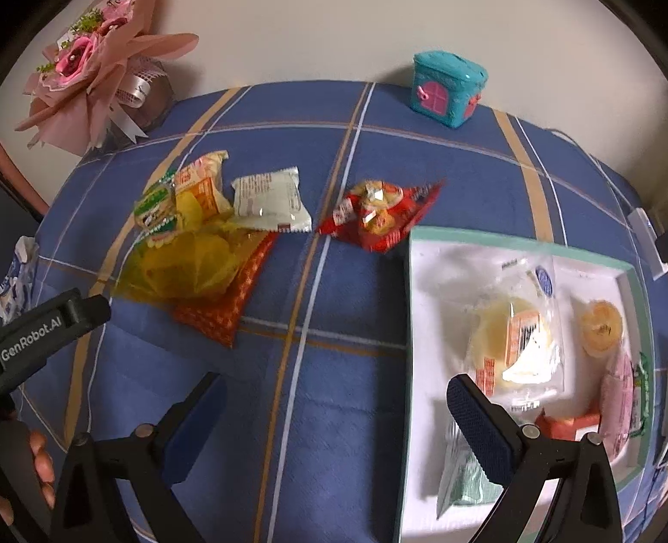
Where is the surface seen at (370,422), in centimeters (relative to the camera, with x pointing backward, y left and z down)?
(-14.2, -2.3, 9.2)

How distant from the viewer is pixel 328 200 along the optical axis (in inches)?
8.62

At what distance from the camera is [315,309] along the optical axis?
17.8cm

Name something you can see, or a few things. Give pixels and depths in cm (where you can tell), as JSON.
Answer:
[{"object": "yellow bag", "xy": [192, 265], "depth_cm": 14.0}, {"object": "white tray", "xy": [415, 295]}, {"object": "orange-red packet", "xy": [227, 304], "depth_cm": 17.3}, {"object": "pink flower bouquet", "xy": [93, 75]}, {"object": "red packet", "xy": [382, 215], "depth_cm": 15.7}, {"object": "teal toy house", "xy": [449, 90], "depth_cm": 22.9}]

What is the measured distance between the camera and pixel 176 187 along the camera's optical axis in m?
0.201

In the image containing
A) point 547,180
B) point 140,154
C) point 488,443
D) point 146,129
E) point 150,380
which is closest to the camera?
point 488,443

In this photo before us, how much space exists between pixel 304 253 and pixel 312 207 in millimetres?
45

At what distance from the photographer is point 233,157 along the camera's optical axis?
0.840 feet

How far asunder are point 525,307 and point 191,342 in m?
0.221

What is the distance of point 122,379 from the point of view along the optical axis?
157 mm

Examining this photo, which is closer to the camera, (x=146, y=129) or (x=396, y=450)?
(x=396, y=450)

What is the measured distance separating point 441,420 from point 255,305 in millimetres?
149

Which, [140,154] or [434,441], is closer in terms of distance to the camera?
[434,441]

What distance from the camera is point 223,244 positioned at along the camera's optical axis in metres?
0.154

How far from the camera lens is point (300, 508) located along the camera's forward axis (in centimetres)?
11.6

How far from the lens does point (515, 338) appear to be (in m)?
0.116

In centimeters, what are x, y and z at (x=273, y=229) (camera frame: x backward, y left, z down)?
(-18.7, 4.3, -3.0)

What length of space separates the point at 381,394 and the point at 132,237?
0.915ft
